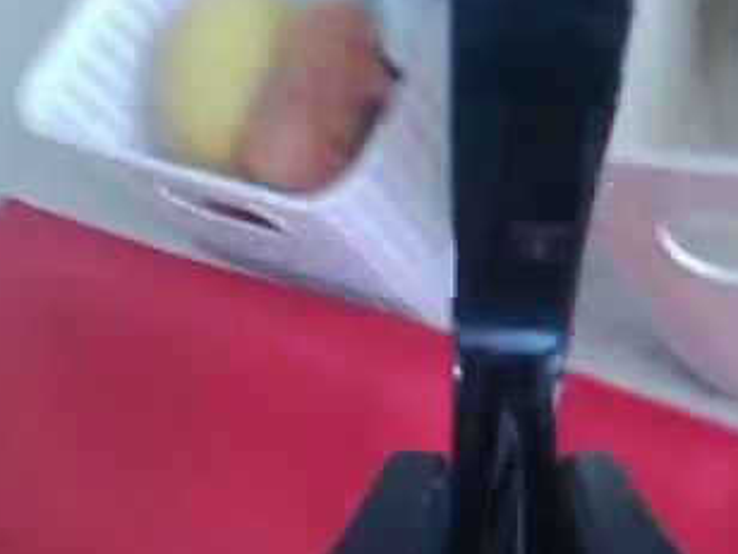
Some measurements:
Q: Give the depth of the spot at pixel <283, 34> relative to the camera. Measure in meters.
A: Roughly 0.406m from the viewpoint.
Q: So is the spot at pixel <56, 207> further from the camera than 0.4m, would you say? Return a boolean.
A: true
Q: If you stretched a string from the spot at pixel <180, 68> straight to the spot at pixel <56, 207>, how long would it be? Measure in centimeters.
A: I get 14.6cm.
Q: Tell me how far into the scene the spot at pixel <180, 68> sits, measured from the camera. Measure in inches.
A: 16.0in, roughly.
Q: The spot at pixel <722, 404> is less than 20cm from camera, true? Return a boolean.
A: false
